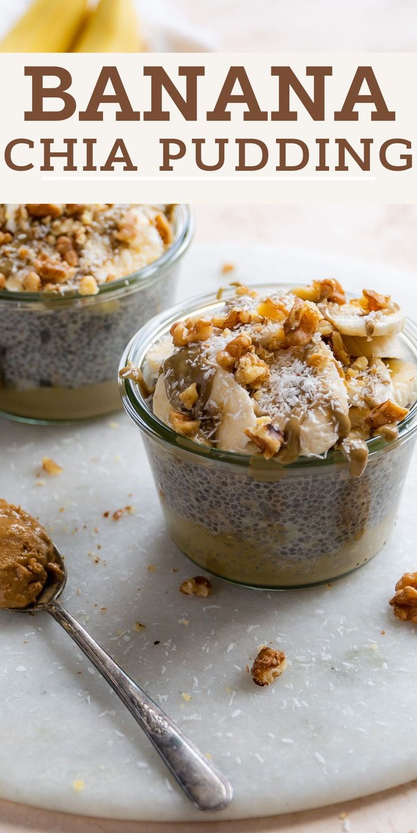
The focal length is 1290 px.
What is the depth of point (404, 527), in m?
0.47
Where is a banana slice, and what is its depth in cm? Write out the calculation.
Position in the image: (325, 412)
Endpoints: (316, 455), (330, 349)
Size in pixels = sqrt((330 - 316)**2 + (455 - 349)**2) = 107 px
Physical size ~ 3.3 cm
Distance from the camera = focal length * physical size / size in pixels = 1290 * 3.3 / 107 = 39.8 cm
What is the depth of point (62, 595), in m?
0.45
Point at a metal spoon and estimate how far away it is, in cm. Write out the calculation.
Position in the image: (141, 709)
Endpoints: (44, 589), (222, 809)
Size in pixels = sqrt((222 - 44)**2 + (809 - 589)**2) = 283 px
Physical size ~ 8.5 cm
Distance from the camera = focal length * physical size / size in pixels = 1290 * 8.5 / 283 = 38.7 cm
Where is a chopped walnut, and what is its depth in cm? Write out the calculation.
Position in the image: (322, 291)
Endpoints: (292, 291), (344, 291)
Size in pixels = 344 - 292 = 52 px
Physical size ~ 1.8 cm
Distance from the camera = focal length * physical size / size in pixels = 1290 * 1.8 / 52 = 44.7 cm
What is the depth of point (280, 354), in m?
0.42
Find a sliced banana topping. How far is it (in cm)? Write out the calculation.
Position in the image: (363, 319)
Endpoints: (323, 315), (403, 323)
Size in pixels = sqrt((403 - 323)**2 + (323 - 315)**2) = 80 px
Physical size ~ 2.7 cm
Distance from the camera = focal length * physical size / size in pixels = 1290 * 2.7 / 80 = 43.5 cm
